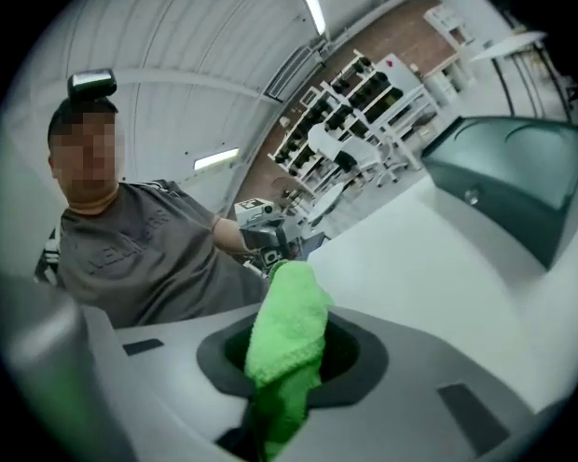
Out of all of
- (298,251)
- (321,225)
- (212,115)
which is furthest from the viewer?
(321,225)

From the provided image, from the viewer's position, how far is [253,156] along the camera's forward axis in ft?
12.94

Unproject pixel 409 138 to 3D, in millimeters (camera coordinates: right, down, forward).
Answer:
(2346, -1843, 1923)

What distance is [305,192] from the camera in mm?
3801

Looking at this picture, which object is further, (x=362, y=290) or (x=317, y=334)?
(x=362, y=290)

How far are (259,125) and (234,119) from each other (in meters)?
1.13

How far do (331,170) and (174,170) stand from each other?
10.782ft

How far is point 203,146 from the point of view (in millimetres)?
2376

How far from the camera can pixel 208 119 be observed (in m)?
1.91

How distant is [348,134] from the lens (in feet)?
8.11

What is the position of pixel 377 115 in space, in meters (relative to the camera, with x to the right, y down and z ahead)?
(1.729, -2.316, 2.049)

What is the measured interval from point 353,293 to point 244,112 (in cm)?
369.1

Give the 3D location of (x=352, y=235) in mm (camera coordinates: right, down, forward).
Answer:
(174, 11, 361)

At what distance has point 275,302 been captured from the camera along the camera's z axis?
73 millimetres

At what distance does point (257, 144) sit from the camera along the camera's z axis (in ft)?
12.18

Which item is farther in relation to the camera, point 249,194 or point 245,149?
point 249,194

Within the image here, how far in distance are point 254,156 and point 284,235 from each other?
14.788 feet

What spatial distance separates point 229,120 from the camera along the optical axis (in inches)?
93.36

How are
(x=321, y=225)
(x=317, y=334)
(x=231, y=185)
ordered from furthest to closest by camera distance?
(x=231, y=185)
(x=321, y=225)
(x=317, y=334)

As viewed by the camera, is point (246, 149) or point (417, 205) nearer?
point (417, 205)

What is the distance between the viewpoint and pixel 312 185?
3.44 metres

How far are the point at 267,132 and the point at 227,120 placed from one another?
1384 mm

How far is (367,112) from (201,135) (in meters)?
3.23
